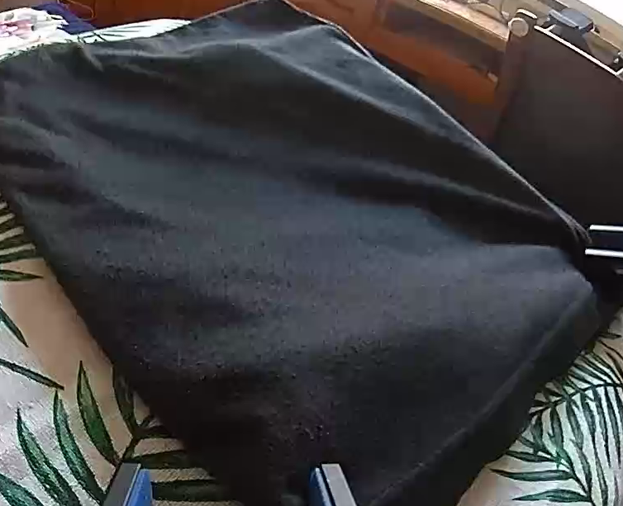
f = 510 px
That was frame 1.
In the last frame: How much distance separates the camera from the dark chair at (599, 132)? 65.5cm
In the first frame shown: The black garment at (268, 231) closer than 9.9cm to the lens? no
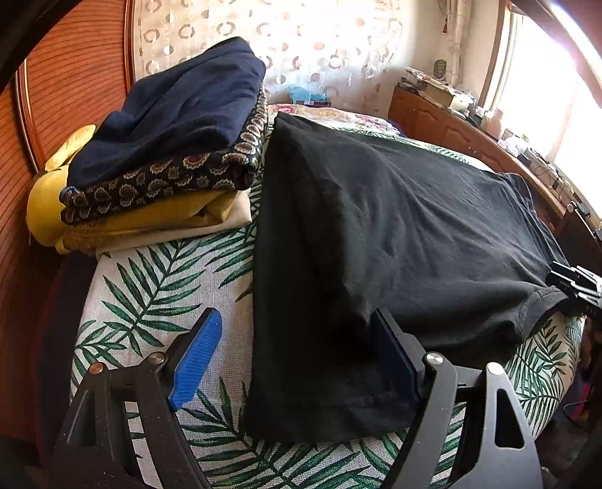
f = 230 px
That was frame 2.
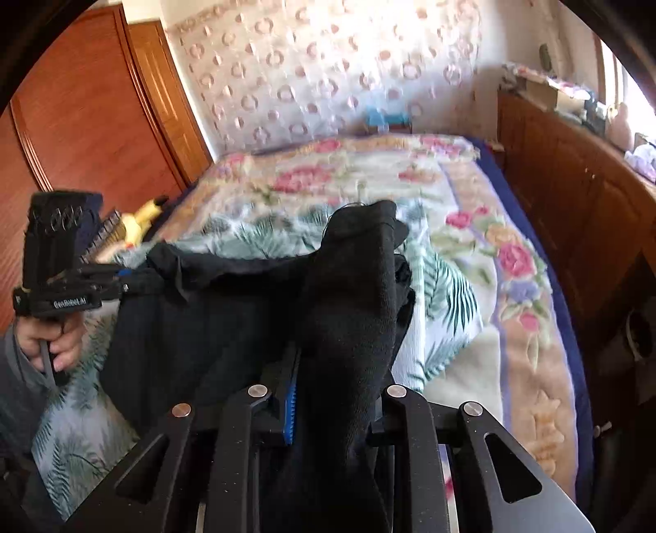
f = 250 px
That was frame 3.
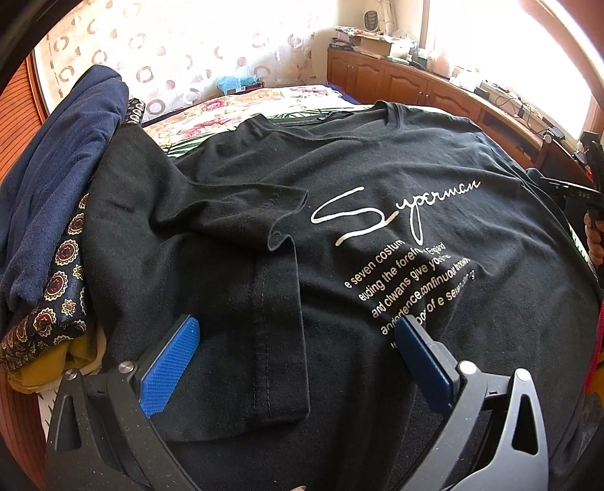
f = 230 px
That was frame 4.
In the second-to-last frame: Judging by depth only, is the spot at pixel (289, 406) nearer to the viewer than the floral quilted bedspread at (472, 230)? yes
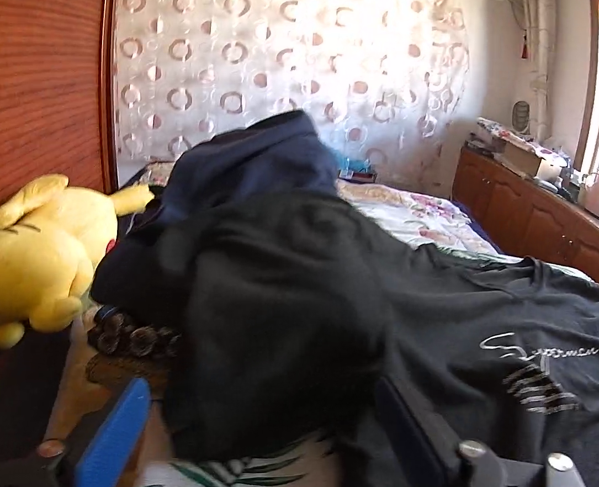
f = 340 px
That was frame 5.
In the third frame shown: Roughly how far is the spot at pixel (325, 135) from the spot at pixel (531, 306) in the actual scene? 174.1cm
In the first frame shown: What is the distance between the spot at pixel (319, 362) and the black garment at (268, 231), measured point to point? 6.2cm
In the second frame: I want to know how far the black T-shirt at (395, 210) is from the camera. 17.0cm
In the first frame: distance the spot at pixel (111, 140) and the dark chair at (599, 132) 69.0cm
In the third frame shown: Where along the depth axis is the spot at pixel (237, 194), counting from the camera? 97.7cm
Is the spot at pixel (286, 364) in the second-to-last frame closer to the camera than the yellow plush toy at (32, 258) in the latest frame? yes
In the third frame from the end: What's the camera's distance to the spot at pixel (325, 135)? 165.1cm
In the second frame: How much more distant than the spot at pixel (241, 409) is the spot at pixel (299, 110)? 100.7cm
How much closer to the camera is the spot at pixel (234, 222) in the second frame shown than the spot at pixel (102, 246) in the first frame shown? 2.4cm
